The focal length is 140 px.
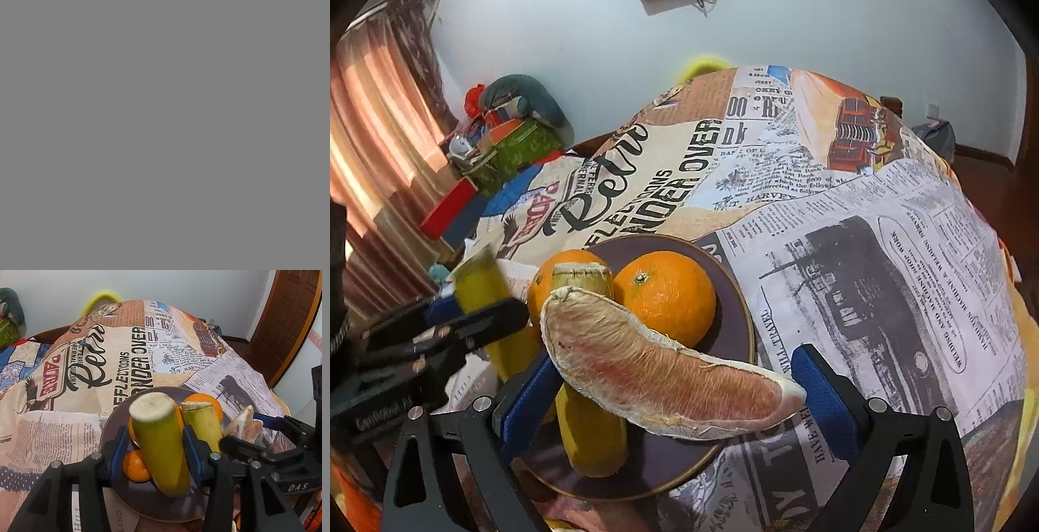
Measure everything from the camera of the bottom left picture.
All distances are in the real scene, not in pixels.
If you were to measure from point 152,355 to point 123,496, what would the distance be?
12.53 inches

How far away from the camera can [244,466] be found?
0.07m

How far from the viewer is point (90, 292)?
2.903 feet

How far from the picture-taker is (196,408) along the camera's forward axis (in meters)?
0.14

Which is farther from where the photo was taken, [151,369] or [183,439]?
[151,369]

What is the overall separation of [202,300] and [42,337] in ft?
5.20

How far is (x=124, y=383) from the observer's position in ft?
0.82

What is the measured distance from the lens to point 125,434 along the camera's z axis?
0.10 m

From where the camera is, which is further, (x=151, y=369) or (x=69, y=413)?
(x=151, y=369)

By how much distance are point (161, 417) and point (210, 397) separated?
112mm

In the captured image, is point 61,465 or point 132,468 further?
point 132,468

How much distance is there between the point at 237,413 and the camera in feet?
0.79

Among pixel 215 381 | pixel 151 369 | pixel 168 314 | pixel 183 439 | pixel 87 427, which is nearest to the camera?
pixel 183 439

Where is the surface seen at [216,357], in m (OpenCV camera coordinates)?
(0.156, -0.119, 0.367)

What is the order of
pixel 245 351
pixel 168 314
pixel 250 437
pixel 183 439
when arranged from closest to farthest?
pixel 183 439 → pixel 250 437 → pixel 168 314 → pixel 245 351

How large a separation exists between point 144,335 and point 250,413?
1.227ft

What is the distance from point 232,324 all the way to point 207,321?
1.568ft

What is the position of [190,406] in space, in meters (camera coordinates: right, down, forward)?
(0.030, 0.006, 0.143)

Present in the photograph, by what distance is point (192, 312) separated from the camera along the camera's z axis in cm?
138.5

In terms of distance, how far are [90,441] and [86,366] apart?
0.19 m

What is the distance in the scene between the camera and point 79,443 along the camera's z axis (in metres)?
0.16

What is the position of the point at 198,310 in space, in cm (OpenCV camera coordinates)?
(44.5, -104.1, 137.8)

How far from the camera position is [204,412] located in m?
0.14
